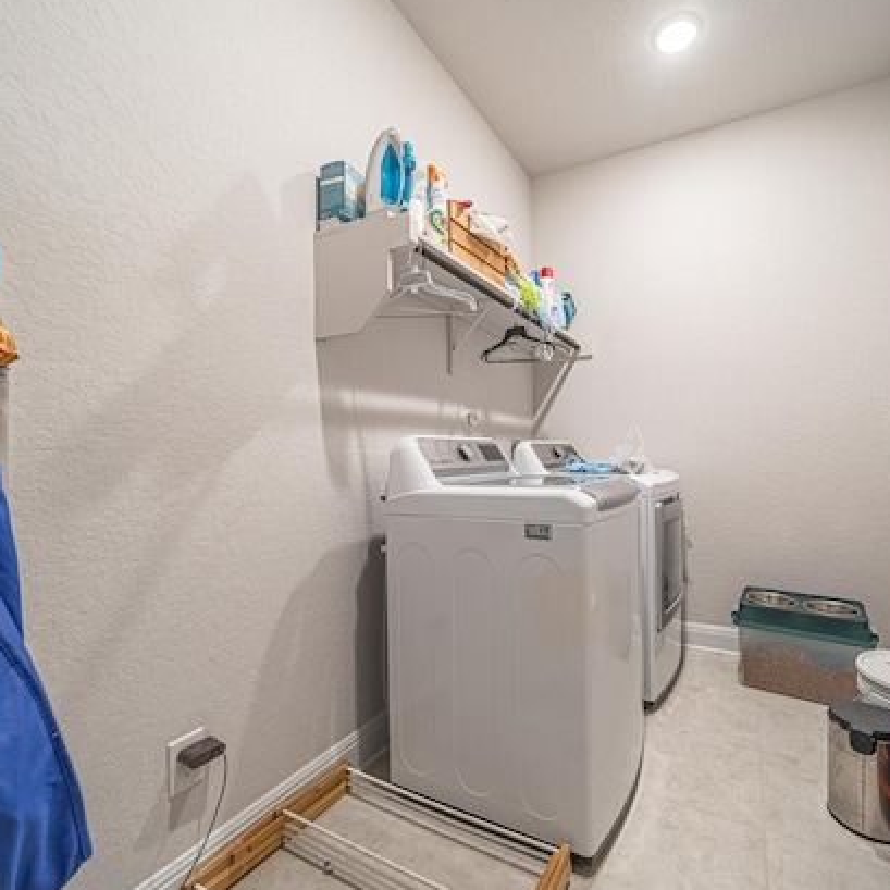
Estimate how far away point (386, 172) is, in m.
1.41
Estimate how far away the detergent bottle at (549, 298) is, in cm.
239.8
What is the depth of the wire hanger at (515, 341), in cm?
233.8
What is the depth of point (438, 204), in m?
1.53
